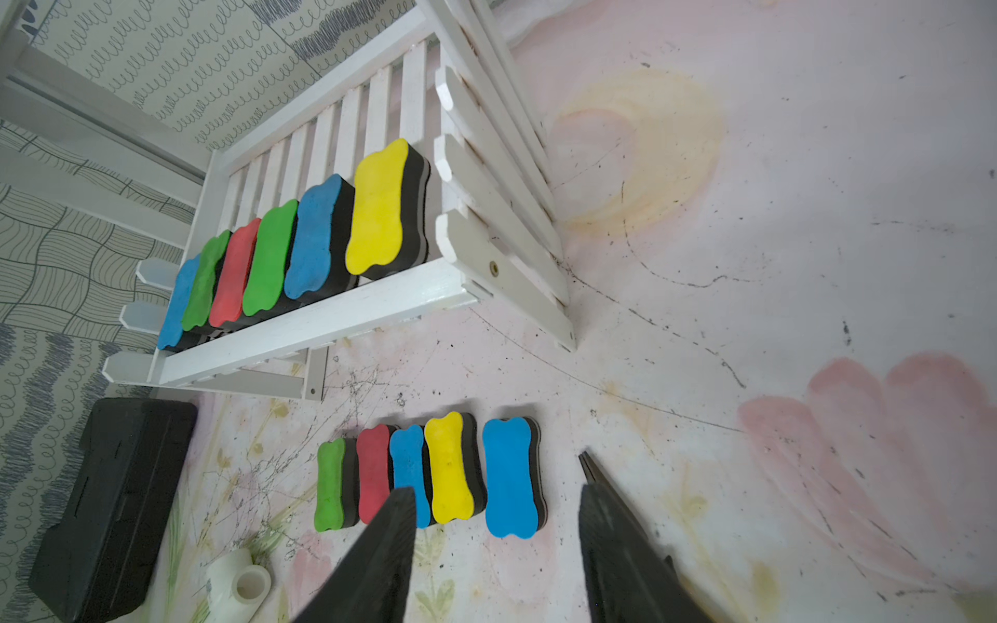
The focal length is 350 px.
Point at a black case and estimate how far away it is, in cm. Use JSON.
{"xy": [91, 572], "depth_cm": 39.6}
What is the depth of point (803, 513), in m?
0.182
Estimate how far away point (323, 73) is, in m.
0.544
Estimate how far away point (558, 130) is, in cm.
33.3
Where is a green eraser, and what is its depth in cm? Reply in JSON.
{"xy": [337, 491], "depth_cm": 30.9}
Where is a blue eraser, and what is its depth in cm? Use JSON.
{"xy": [517, 509], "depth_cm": 23.2}
